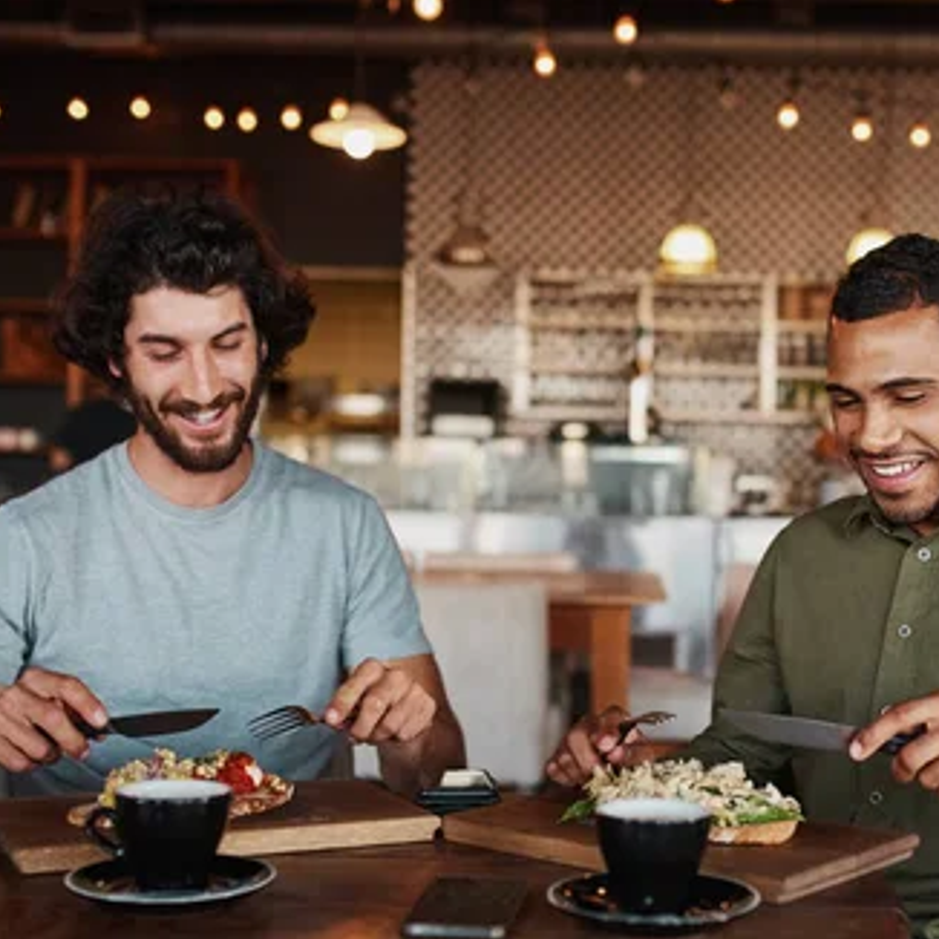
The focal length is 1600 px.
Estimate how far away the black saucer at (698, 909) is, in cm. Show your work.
Endpoints: (545, 898), (763, 901)
True size: about 17.7 cm
Size in the image = sqrt((763 - 545)^2 + (901 - 898)^2) = 218 px
Distance from the camera = focal length * true size / size in the image = 1600 * 17.7 / 218 = 129.9 cm
